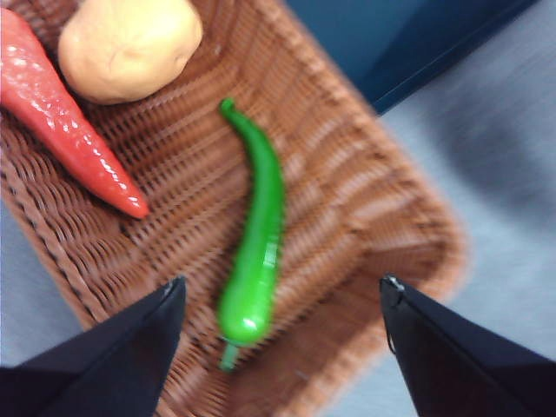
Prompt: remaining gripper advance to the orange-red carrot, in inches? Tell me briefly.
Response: Around 4.7 in to go.

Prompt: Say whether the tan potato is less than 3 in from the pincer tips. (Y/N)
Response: N

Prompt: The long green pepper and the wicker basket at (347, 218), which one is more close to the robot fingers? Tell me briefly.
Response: The long green pepper sits closer.

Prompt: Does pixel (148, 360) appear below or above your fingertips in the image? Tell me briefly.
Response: In the image, pixel (148, 360) is below the fingertips.

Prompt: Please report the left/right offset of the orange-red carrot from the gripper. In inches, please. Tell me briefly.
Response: Around 5.0 in left.

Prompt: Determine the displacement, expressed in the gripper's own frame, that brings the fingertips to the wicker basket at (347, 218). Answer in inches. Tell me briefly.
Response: Shift 1.7 in right, 1.2 in down and 5.5 in forward.

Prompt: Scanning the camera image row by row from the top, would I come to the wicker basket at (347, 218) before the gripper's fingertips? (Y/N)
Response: Y.

